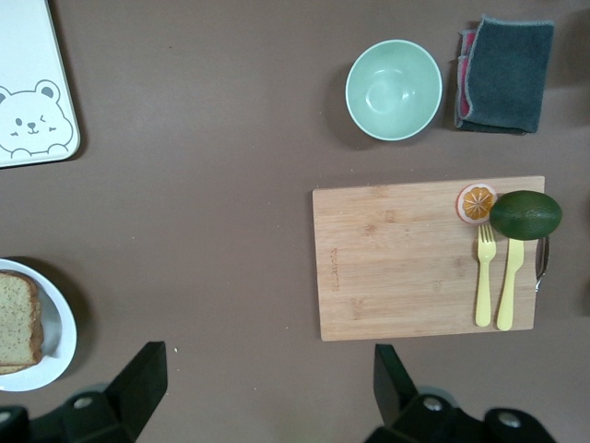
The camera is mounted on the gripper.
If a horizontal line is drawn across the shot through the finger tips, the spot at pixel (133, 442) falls below it.
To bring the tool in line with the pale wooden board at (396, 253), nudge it right.
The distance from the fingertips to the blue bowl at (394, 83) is 41.9 cm.
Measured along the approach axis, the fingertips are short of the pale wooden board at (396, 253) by 35.7 cm.
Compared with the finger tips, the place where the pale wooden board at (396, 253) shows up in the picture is higher.
